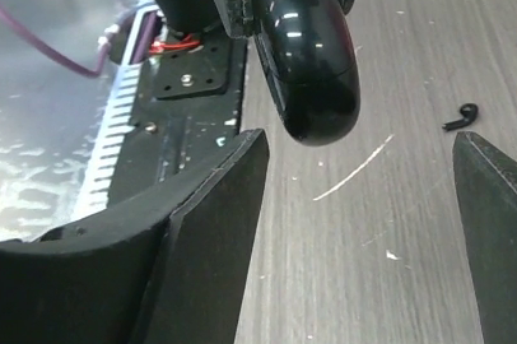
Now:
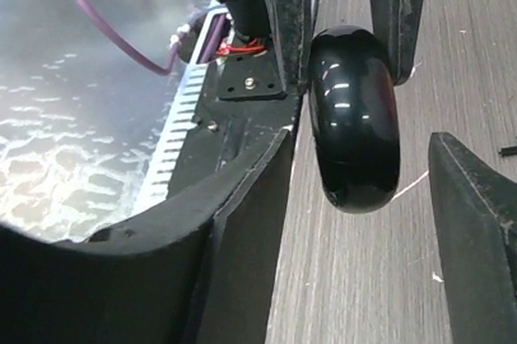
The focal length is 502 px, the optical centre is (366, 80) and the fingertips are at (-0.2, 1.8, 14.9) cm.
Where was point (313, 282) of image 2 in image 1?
[268, 274]
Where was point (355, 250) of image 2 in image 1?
[308, 237]
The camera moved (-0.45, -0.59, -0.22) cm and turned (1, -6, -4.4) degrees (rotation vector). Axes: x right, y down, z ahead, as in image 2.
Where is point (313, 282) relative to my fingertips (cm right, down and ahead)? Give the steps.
Same point in image 1: (268, 274)
Lens distortion: small
Corrected for the turn = (268, 274) rotated by (-1, 6, 4.4) degrees = (306, 275)
Disparity in x = 306 - 313 = -7 px, too small to triangulate
Depth ≈ 34.6 cm
Right of the camera = (x - centre x) * depth / focal length = (313 - 366) * 34.6 / 502 = -3.7 cm
Down from the camera = (y - centre y) * depth / focal length = (282 - 80) * 34.6 / 502 = 13.9 cm
From the fingertips = (right, down, depth) - fingertips = (-3.7, 13.9, 34.6) - (-0.2, 1.8, 14.9) = (-3.5, 12.1, 19.7) cm
If I closed now, would that point be between the fingertips? no
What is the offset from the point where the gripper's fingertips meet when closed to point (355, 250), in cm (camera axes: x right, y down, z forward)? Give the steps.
Same point in image 1: (308, 237)
Lens distortion: small
Corrected for the turn = (308, 237) rotated by (-1, 6, 4.4) degrees = (348, 242)
Disparity in y = 242 - 250 = -8 px, too small to triangulate
Depth ≈ 35.6 cm
Right of the camera = (x - centre x) * depth / focal length = (355 - 366) * 35.6 / 502 = -0.8 cm
Down from the camera = (y - centre y) * depth / focal length = (250 - 80) * 35.6 / 502 = 12.1 cm
From the fingertips = (right, down, depth) - fingertips = (-0.8, 12.1, 35.6) - (-0.2, 1.8, 14.9) = (-0.6, 10.3, 20.7) cm
If I closed now, would that point be between the fingertips? no
